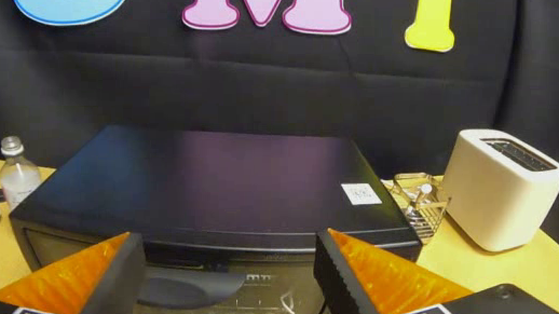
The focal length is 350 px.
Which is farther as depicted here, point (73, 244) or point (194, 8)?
point (194, 8)

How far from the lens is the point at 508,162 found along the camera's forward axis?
43.9 centimetres

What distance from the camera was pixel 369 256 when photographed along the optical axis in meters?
0.13

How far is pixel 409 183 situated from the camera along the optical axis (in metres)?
0.58

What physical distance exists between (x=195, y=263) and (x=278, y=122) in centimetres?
57.1

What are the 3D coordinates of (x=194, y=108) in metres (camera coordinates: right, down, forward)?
(-0.178, -0.115, 0.724)

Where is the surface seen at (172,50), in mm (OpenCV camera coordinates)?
(-218, -247, 667)

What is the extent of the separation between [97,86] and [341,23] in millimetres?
552

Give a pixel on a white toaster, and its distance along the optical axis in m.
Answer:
(503, 187), 0.436 m

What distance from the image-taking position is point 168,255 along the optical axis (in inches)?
8.88

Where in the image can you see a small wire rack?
(421, 206)

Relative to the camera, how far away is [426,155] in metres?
0.90

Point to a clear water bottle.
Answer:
[19,174]

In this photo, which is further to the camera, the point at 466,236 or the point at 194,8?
the point at 194,8

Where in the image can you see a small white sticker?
(359, 192)

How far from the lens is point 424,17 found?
29.18 inches

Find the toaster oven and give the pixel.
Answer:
[214,208]

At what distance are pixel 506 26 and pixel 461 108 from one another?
12.38 inches

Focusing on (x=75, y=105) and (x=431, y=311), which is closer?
(x=431, y=311)

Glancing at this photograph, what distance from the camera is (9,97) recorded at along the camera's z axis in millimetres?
625

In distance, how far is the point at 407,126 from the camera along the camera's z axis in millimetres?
846

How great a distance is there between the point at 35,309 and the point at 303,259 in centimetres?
18.4
